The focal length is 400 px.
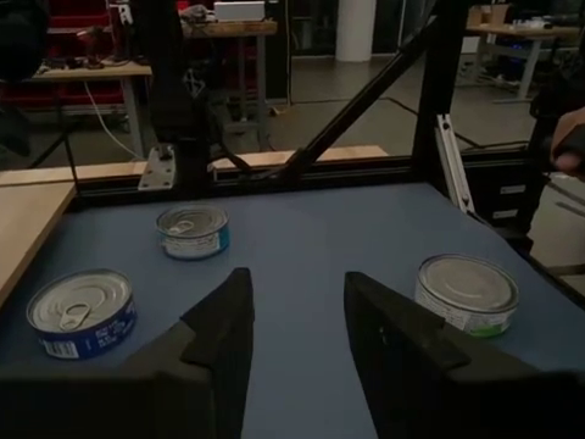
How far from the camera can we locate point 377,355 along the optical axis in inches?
3.32

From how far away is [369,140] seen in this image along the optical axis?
303.4cm

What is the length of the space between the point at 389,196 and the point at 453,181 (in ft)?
0.296

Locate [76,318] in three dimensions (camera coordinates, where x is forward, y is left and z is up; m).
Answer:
(0.308, 0.176, -0.081)

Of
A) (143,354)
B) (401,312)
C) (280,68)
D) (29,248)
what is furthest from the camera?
(280,68)

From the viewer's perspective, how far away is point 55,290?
0.336 metres

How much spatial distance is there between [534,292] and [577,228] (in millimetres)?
2171

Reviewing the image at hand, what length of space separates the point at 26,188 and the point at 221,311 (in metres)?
0.547

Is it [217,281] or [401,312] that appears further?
[217,281]

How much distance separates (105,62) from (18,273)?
260.5cm

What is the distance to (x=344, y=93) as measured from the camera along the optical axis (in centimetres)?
429.1

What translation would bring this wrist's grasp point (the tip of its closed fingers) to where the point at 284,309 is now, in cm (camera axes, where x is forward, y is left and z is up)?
(25.9, 1.1, -6.3)

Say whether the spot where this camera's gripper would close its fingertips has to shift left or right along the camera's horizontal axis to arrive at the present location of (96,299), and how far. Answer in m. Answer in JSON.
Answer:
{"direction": "left", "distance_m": 0.173}

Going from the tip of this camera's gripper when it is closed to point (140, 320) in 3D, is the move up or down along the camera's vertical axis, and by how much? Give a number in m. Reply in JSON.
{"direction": "down", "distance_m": 0.072}

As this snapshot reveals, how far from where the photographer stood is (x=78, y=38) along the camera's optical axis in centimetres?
250.1

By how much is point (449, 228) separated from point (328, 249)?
16.1 centimetres

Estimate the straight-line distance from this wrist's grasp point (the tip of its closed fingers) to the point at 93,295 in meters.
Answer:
0.290

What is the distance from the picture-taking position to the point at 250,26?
7.453 feet

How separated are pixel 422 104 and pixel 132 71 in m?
2.231

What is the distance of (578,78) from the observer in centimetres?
57.5

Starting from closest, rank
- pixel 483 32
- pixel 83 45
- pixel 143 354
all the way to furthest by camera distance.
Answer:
pixel 143 354
pixel 83 45
pixel 483 32

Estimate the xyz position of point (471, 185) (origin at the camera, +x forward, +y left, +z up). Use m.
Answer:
(0.647, -0.283, 0.053)

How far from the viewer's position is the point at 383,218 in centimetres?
52.4

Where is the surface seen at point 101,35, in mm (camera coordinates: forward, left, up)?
(2531, 1262, 1214)

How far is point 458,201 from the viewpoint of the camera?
55.6 cm

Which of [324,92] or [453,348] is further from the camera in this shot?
[324,92]

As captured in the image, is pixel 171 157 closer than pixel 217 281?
No
